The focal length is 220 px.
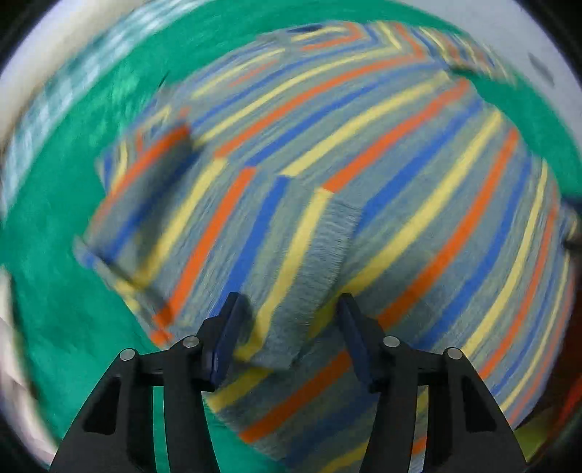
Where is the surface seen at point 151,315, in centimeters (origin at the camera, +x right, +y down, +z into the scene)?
(-8.3, 4.6, 11.4)

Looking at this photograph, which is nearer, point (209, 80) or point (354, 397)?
point (354, 397)

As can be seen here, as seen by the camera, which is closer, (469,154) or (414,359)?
(414,359)

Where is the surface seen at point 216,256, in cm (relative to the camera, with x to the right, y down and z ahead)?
(-3.9, 0.9, 12.2)

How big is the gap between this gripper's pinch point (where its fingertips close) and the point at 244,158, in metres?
0.096

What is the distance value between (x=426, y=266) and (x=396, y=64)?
0.214m

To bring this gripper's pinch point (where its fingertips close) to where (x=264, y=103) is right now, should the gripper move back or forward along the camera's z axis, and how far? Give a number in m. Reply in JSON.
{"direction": "forward", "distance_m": 0.031}

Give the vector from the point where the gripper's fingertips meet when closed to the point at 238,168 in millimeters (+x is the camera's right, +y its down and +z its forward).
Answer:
(-31, -82, 9)

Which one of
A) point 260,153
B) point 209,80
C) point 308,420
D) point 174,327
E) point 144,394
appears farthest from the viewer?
point 209,80

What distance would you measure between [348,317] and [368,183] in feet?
0.262

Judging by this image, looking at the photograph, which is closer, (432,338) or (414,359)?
(414,359)

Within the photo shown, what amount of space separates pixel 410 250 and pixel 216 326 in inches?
4.09

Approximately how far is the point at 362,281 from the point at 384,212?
0.136 feet

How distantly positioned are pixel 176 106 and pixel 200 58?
12.2 centimetres

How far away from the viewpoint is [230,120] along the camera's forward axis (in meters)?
0.159

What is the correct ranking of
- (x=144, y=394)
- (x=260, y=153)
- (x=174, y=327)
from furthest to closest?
(x=260, y=153), (x=174, y=327), (x=144, y=394)

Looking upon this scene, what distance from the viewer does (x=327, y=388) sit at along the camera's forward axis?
0.096 metres

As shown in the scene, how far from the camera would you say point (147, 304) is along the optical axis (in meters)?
0.115

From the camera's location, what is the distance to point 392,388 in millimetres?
50

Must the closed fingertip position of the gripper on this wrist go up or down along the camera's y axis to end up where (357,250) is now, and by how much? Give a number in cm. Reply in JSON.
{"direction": "up", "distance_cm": 3.0}

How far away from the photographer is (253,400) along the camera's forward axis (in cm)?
9.7

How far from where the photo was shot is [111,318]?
122mm

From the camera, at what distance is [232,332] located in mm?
88

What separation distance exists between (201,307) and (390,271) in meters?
0.105

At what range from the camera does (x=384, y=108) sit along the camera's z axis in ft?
0.477

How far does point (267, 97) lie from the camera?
0.538 feet

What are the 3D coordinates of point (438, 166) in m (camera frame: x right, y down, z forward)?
(0.105, -0.051, 0.123)
